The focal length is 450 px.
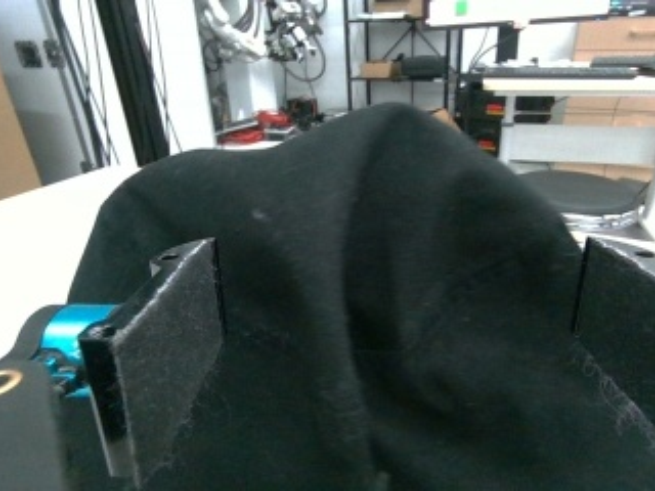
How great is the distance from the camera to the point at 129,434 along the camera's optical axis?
2.60 inches

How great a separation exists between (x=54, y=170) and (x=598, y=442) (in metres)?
2.60

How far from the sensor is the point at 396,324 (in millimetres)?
125

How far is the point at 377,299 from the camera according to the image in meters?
0.13

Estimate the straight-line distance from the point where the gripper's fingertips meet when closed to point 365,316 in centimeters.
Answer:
2.2

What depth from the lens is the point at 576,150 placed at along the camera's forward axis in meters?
1.79

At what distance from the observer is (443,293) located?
13.1 centimetres

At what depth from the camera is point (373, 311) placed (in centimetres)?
12.7

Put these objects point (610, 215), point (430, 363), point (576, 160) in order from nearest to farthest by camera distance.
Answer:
1. point (430, 363)
2. point (610, 215)
3. point (576, 160)

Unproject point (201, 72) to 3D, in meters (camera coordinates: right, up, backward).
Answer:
(-0.687, 0.952, -2.478)

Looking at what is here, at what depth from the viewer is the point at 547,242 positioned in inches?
5.04

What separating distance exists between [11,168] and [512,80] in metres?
1.89

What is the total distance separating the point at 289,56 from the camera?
305.7 cm

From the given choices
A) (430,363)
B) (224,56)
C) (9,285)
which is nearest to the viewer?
(430,363)

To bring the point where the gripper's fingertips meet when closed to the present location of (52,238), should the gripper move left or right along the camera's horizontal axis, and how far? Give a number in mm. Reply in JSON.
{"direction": "left", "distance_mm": 295}

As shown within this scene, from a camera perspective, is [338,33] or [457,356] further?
[338,33]

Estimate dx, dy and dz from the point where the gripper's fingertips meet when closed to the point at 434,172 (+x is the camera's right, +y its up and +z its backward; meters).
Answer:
(0.016, 0.027, -0.013)

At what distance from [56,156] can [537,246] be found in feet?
8.27

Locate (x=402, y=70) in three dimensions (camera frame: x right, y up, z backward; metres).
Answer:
(0.524, 1.219, -3.066)

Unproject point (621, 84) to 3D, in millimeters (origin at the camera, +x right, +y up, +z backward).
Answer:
(867, 474, -1256)

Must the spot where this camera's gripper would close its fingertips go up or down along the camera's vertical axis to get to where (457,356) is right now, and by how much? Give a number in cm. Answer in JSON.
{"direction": "down", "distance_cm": 2.7}

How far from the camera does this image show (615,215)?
102.5 centimetres

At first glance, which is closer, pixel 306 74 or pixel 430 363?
pixel 430 363

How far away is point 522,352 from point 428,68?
3.21 meters

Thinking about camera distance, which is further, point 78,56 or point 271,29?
point 271,29

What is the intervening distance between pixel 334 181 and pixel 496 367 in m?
0.07

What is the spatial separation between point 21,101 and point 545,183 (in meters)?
2.29
